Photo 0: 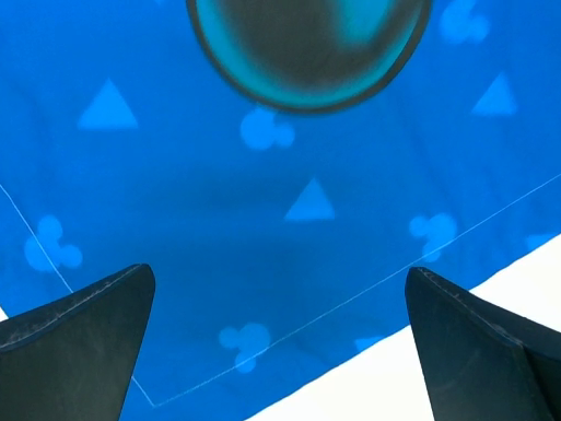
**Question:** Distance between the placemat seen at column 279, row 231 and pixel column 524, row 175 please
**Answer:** about 18.8 cm

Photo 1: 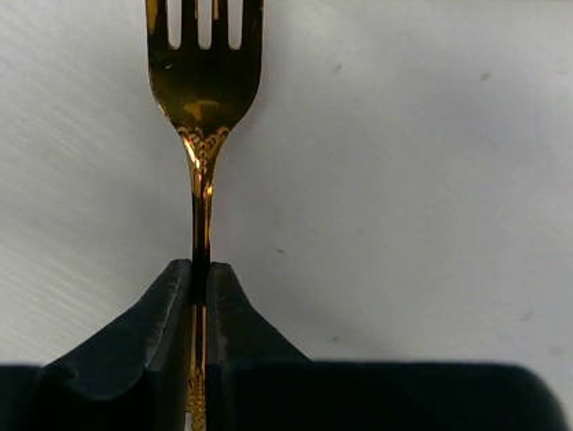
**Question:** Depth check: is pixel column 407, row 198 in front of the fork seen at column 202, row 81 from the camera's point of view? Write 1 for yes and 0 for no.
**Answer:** 0

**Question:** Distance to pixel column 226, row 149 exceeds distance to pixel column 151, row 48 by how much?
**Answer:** about 2.5 cm

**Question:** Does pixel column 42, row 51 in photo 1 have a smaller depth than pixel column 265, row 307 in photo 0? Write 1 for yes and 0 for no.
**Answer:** 1

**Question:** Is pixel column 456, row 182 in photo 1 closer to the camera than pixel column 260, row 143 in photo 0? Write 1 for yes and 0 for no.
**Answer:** 1

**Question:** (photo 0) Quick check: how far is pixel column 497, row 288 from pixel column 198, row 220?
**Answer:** about 23.1 cm

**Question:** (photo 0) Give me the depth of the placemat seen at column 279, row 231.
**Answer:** about 28.9 cm

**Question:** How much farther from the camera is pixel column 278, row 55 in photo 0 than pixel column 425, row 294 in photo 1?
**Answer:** 10.7 cm

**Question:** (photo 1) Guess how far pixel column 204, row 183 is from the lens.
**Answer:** about 13.2 cm

